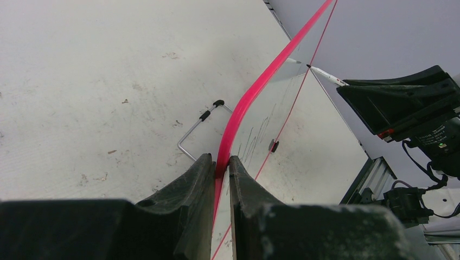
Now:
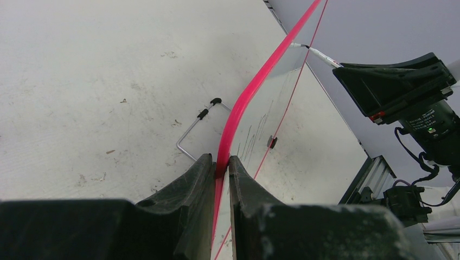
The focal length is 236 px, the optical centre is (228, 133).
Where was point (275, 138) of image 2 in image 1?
[277, 142]
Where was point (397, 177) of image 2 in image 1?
[397, 178]
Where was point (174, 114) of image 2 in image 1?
[175, 114]
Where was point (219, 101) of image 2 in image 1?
[222, 102]
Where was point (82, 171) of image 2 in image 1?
[83, 171]
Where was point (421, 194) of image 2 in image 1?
[423, 196]
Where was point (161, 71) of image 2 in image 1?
[163, 71]
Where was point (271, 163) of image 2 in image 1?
[272, 164]
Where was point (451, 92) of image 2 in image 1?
moved
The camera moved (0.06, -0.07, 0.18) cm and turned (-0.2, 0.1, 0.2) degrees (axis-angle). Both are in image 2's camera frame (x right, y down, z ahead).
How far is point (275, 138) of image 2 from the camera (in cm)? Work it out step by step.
In image 1: (277, 142)
Lens distortion: small
With the camera's turn undone = (277, 142) rotated by (0.2, -0.1, -0.2) degrees = (277, 141)
Shift in y = 141 - 138 = 3 px, too small to triangulate
Depth ~ 56.2 cm
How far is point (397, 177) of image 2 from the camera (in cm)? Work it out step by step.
In image 1: (397, 178)
Lens distortion: small
With the camera's turn undone = (397, 178) rotated by (0.2, -0.1, -0.2) degrees = (396, 177)
Shift in x = 396 - 397 = -1 px, too small to triangulate
Depth ~ 81.8 cm
